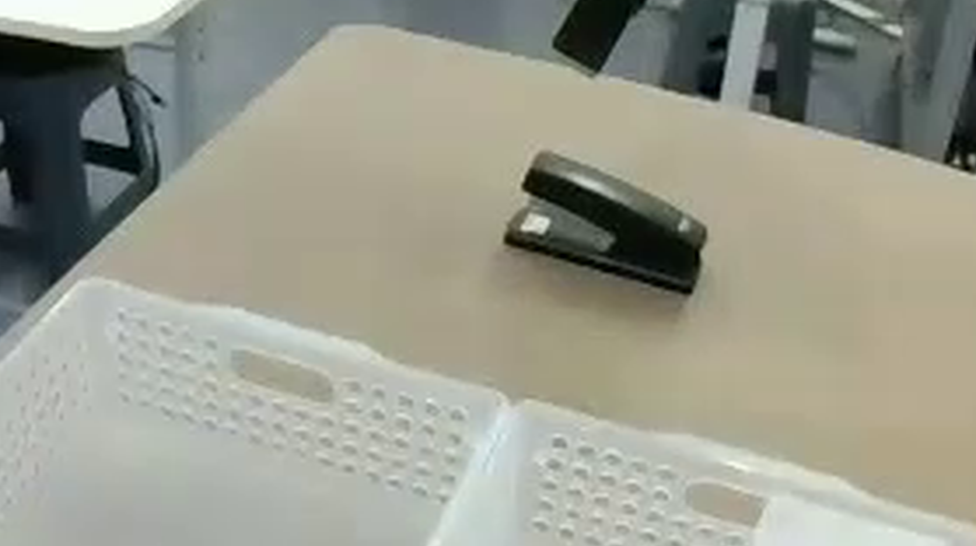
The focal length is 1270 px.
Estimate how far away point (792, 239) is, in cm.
77.8
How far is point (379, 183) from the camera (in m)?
0.812
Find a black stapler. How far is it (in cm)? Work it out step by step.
Position in the image: (585, 218)
Edges: (598, 268), (626, 185)
Span in the image = √((626 − 598)² + (268 − 185)²) = 88 px
Real span ≈ 5.2 cm
Distance = focal length × real span ÷ span in the image = 1270 × 5.2 ÷ 88 = 75.0 cm
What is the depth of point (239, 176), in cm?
81.8
